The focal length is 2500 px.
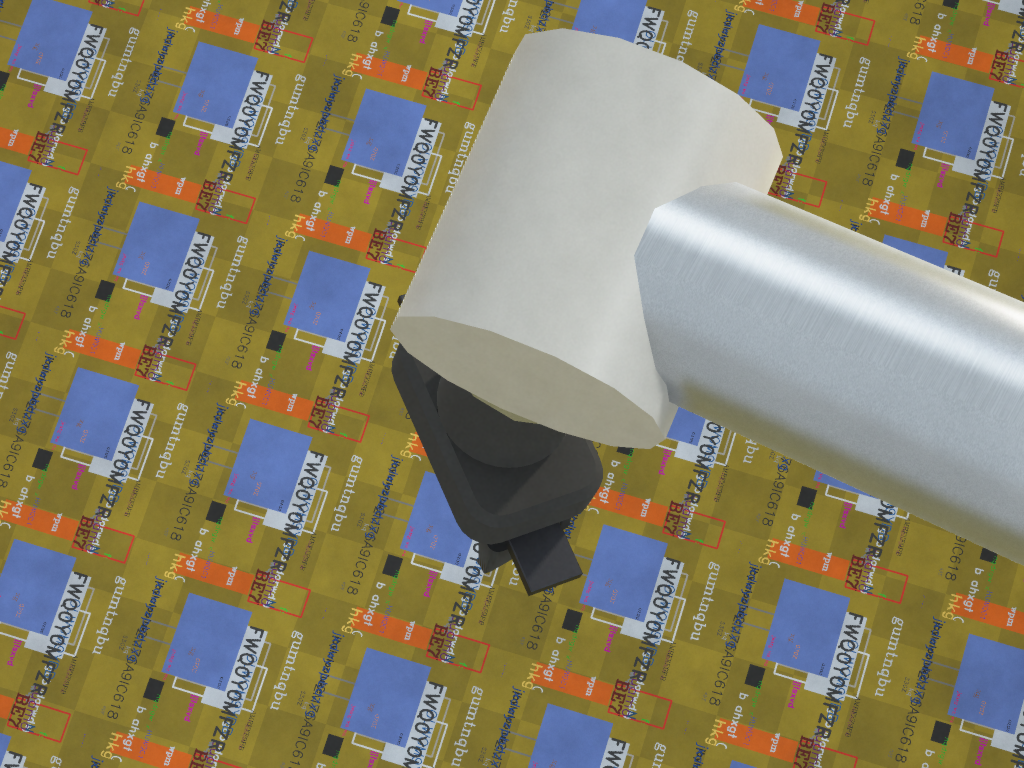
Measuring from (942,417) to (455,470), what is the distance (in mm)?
252

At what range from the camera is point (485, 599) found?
2.047 meters

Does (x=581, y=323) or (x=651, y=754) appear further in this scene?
(x=651, y=754)

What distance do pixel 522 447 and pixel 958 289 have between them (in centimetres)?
21.5

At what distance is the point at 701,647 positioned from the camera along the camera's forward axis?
2029 mm

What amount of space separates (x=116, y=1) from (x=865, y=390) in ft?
5.096

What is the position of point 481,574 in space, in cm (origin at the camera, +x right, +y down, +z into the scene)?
(-2.5, 15.6, 205.2)

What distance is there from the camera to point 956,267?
210.6cm

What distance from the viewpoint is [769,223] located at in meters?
0.783

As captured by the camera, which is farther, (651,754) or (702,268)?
(651,754)

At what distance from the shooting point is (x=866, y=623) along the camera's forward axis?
2.029m

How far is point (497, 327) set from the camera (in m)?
0.775

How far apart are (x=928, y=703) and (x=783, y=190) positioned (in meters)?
0.450

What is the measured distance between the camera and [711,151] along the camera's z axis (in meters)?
0.797

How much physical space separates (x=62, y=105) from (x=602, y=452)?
56.2 cm

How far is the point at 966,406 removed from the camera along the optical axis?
0.740 meters

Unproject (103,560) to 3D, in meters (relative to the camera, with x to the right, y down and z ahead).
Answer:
(-0.337, 0.146, 2.067)

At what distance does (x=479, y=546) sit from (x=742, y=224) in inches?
10.34

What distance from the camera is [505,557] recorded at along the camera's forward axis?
3.276 ft

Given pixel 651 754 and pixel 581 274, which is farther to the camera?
pixel 651 754

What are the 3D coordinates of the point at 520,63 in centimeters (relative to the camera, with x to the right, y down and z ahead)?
(0.3, -10.5, 82.1)
